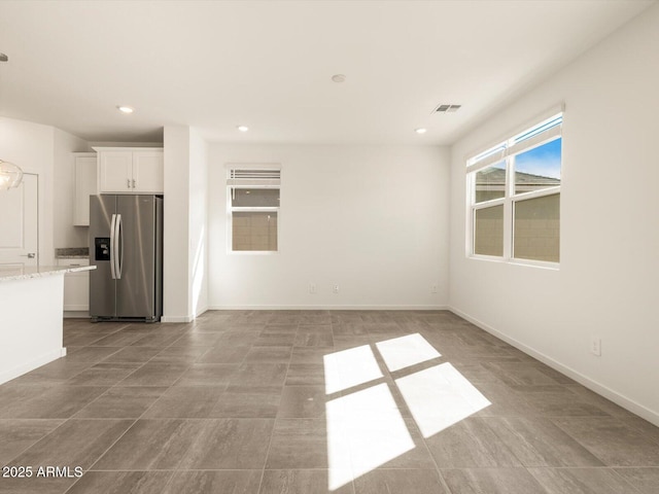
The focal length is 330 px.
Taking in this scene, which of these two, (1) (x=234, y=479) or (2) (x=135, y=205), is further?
(2) (x=135, y=205)

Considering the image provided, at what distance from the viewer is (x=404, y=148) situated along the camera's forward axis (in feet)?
18.2

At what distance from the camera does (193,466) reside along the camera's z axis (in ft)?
5.46

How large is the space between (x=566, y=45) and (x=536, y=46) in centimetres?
22

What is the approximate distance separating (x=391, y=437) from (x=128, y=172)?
15.8 feet

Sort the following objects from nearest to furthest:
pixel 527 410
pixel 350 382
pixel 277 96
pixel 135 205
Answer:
pixel 527 410 < pixel 350 382 < pixel 277 96 < pixel 135 205

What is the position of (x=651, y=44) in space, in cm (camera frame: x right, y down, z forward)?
(210, -132, 216)

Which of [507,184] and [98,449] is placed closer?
[98,449]

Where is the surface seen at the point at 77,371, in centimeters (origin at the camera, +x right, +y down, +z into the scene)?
(-223, 110, 292)

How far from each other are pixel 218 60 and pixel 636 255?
352 centimetres

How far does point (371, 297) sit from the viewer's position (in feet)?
18.2

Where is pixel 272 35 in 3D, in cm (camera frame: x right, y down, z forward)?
(-43, -160, 251)

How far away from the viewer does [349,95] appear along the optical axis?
11.6ft

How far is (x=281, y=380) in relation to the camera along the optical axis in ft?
8.98

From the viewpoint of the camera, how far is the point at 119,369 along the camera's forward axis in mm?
2953

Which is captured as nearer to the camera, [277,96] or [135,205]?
[277,96]

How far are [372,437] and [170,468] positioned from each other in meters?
1.08

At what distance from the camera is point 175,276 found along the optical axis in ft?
15.3

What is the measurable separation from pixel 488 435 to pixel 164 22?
11.4 feet

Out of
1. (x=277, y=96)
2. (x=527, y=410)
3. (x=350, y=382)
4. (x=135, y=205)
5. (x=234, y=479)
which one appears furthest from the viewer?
(x=135, y=205)

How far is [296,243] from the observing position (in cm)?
549

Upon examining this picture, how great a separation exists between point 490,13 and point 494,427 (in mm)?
2708

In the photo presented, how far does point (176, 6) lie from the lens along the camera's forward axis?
221 cm
